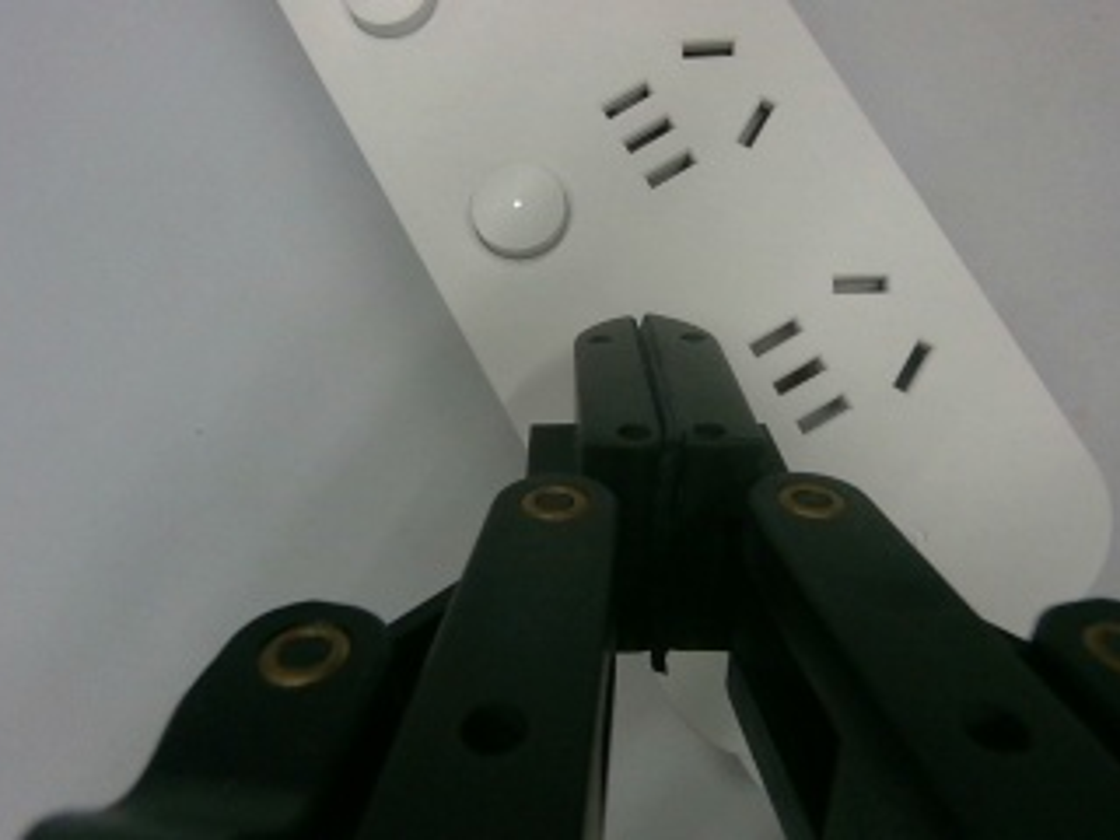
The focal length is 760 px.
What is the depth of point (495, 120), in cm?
11.6
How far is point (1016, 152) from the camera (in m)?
0.14
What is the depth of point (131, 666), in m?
0.14
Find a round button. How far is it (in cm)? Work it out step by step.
Pixel: (519, 208)
Edges: (487, 245), (554, 179)
Size in pixels = √((554 − 487)² + (245 − 179)²) = 94 px
True size ≈ 1.4 cm
Distance from the camera = focal length × true size / size in pixels = 760 × 1.4 / 94 = 11.3 cm
